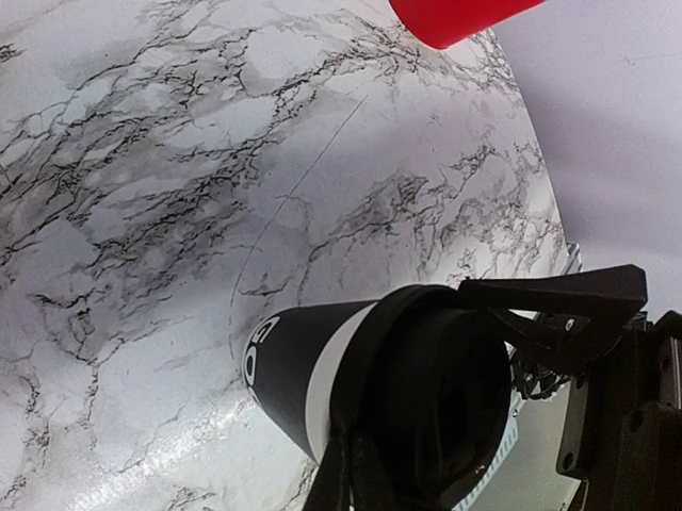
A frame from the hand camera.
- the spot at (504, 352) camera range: 0.124 metres
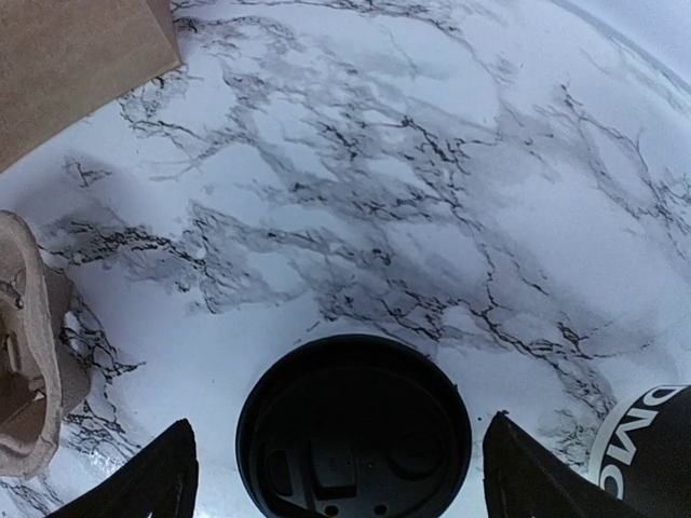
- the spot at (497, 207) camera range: 0.145 metres
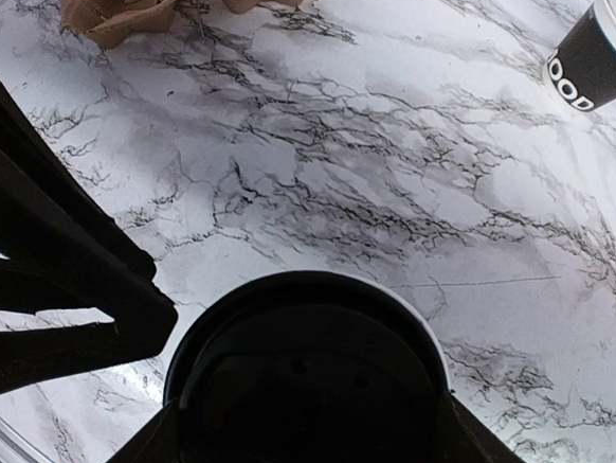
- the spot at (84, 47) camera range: 0.239 metres
